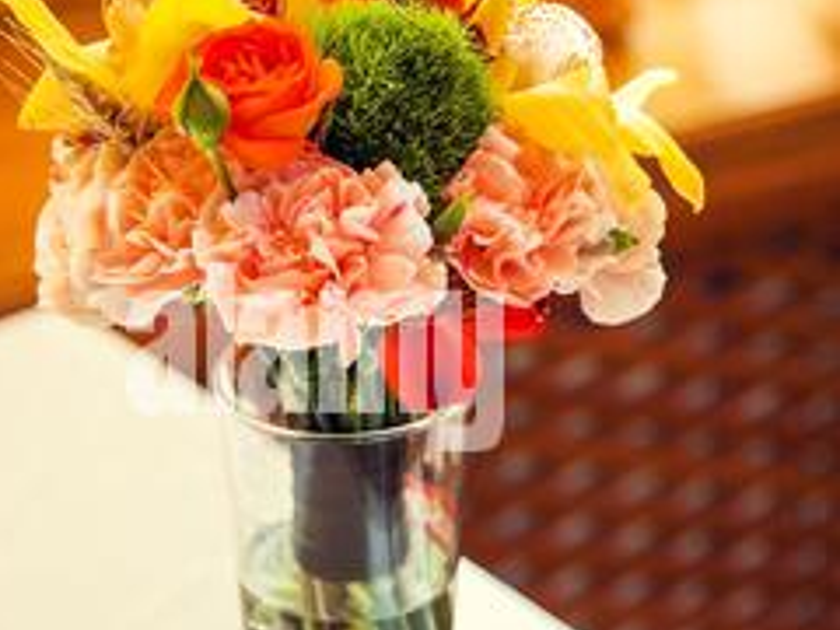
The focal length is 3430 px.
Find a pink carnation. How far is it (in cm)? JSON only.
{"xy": [320, 257], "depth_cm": 93.8}
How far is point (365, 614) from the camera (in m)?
1.041
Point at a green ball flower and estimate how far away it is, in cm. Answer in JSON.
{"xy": [404, 89], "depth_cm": 95.2}
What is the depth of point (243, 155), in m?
0.948
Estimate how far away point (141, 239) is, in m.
0.964
